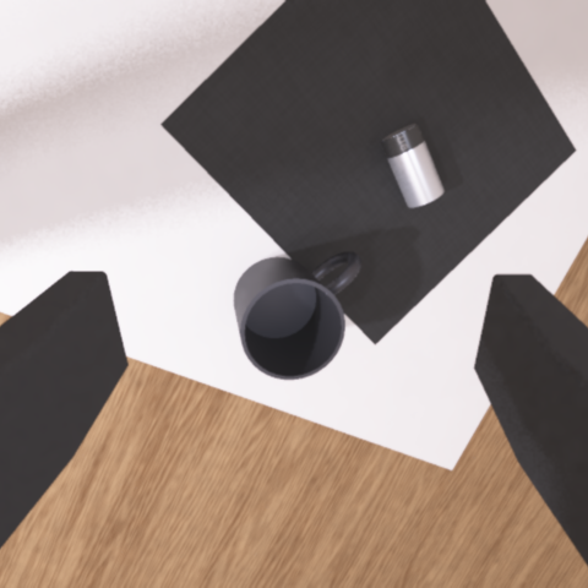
* **end effector lateral offset to the battery at (x=413, y=165):** 8.0 cm to the right
* **fingertips → the mug at (x=292, y=315):** 31.8 cm
* **required vertical fingertip shift to the spot at pixel (x=475, y=87), wrist frame:** 1.6 cm up
* **the spot at pixel (x=475, y=87) left-right relation to gripper:** right
* **lateral gap from the gripper to the spot at pixel (x=545, y=49):** 20.3 cm to the right
* **the spot at pixel (x=480, y=18) L/R of the jaws:** right
